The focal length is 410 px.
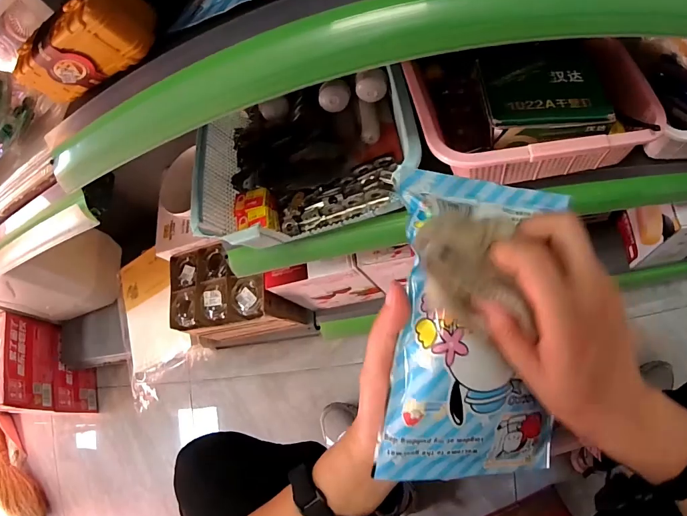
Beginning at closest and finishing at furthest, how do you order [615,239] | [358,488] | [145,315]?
[358,488], [615,239], [145,315]

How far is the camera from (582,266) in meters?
0.208

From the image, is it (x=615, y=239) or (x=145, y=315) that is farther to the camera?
(x=145, y=315)

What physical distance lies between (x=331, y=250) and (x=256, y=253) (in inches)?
3.98

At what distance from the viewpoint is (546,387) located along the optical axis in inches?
8.63

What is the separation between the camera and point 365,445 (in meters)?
0.273

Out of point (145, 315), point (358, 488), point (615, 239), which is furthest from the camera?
point (145, 315)

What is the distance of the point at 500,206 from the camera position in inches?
11.45

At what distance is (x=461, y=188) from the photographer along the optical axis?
28.7cm

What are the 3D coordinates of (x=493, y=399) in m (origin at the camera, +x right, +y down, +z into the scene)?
(0.101, 0.096, 0.255)

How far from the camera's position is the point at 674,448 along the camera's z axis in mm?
187

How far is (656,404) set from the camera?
0.194 metres

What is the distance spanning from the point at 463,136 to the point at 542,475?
2.358ft

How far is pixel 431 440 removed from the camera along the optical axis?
25.1cm

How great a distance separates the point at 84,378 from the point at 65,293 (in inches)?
20.59

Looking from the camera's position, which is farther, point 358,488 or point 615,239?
point 615,239

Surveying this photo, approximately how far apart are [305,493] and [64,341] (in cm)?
129.2

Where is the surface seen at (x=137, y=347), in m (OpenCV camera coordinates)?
(-0.495, 0.199, 0.878)

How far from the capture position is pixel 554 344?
0.207m

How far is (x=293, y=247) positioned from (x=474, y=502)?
2.334 ft

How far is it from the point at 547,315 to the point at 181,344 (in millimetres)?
788

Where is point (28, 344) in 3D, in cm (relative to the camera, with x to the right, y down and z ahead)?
(-106.3, 24.8, 105.2)
